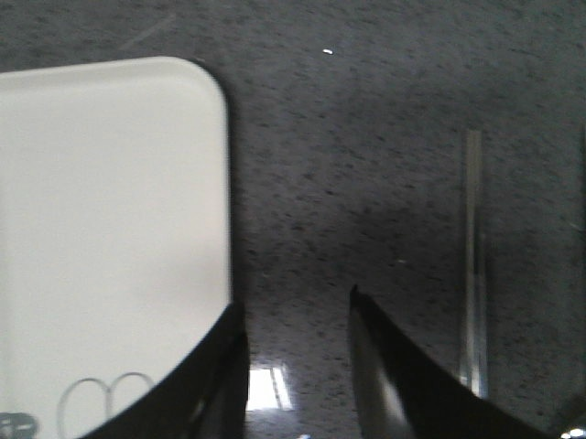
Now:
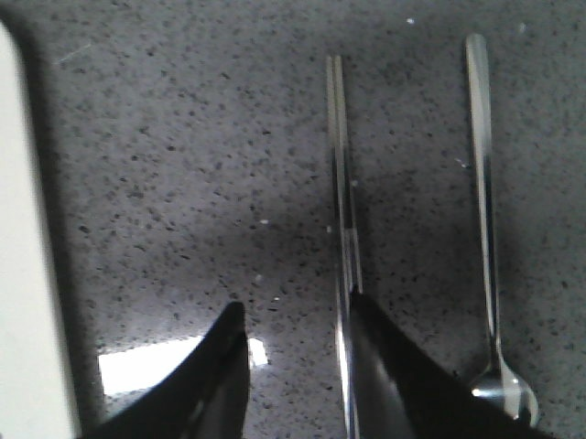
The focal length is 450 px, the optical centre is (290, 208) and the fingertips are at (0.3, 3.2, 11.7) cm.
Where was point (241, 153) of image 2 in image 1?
[386, 201]
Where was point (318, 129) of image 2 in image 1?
[454, 188]
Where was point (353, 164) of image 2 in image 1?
[483, 219]
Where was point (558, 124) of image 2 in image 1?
out of view
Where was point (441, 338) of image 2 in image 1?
[549, 379]
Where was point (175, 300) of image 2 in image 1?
[320, 320]
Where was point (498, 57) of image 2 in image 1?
out of view
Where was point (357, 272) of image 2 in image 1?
[480, 313]
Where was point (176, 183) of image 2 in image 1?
[331, 222]
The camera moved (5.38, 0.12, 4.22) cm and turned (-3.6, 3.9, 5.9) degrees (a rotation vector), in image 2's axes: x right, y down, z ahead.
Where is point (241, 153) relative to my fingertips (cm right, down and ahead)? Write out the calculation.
Same point in image 1: (386, 201)
Lens distortion: small
Corrected for the turn = (386, 201) rotated by (3.6, -3.9, -5.9) degrees = (352, 165)
Disparity in x = 352 - 241 = 111 px
Pixels from centre = 352 - 290 = 62 px
Depth = (focal length · move right - pixels from centre · move ahead) / disparity = (450 · 5.38 - 62 · 4.22) / 111 = (2421 - 261.64) / 111 = 2159.36 / 111 = 19.5 cm
Right of the camera = (x - centre x) · depth / focal length = (241 - 290) · 19.5 / 450 = -2.1 cm
Down from the camera = (y - centre y) · depth / focal length = (153 - 208) · 19.5 / 450 = -2.4 cm
From the fingertips = (right, down, depth) - fingertips = (-2.1, -2.4, 19.5) - (0.3, 3.2, 11.7) = (-2.4, -5.6, 7.8) cm
If I closed now, would that point be between the fingertips? no
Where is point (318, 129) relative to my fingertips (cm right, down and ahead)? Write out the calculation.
Same point in image 1: (454, 188)
Lens distortion: small
Corrected for the turn = (454, 188) rotated by (3.6, -3.9, -5.9) degrees = (417, 145)
Disparity in x = 417 - 318 = 99 px
Pixels from centre = 417 - 290 = 127 px
Depth = (focal length · move right - pixels from centre · move ahead) / disparity = (450 · 5.38 - 127 · 4.22) / 99 = (2421 - 535.94) / 99 = 1885.06 / 99 = 19.0 cm
Right of the camera = (x - centre x) · depth / focal length = (318 - 290) · 19.0 / 450 = 1.2 cm
Down from the camera = (y - centre y) · depth / focal length = (129 - 208) · 19.0 / 450 = -3.3 cm
From the fingertips = (right, down, depth) - fingertips = (1.2, -3.3, 19.0) - (0.3, 3.2, 11.7) = (0.9, -6.5, 7.3) cm
If I closed now, would that point be between the fingertips? no
